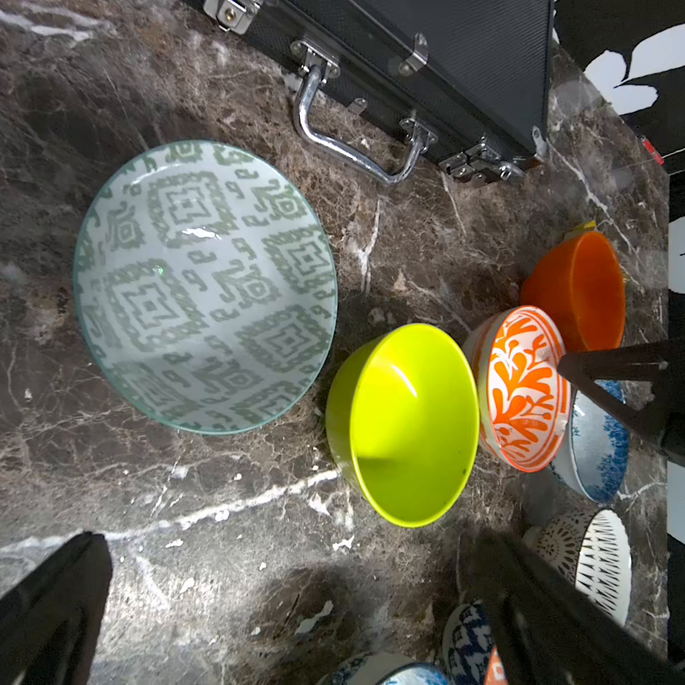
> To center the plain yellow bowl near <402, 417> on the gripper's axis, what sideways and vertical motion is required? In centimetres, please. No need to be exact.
right: 8 centimetres; down: 9 centimetres
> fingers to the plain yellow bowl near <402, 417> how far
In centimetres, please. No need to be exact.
roughly 20 centimetres
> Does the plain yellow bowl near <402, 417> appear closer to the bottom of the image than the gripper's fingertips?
no
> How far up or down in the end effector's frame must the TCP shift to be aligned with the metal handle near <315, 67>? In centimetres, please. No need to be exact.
up: 12 centimetres
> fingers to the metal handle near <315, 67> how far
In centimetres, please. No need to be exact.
roughly 25 centimetres
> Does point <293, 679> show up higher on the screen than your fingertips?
no
